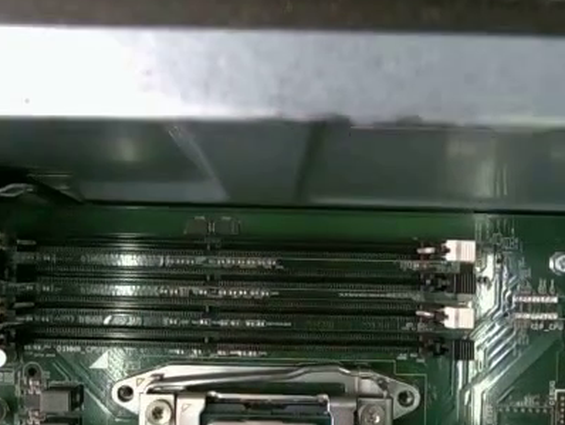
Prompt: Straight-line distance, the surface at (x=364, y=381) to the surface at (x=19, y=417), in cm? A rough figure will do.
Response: 12

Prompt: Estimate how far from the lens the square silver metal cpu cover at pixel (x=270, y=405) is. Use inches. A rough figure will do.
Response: 7

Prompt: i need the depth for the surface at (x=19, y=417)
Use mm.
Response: 183

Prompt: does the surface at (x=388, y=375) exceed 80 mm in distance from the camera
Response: Yes.

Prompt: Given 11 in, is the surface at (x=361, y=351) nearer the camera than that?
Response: Yes.

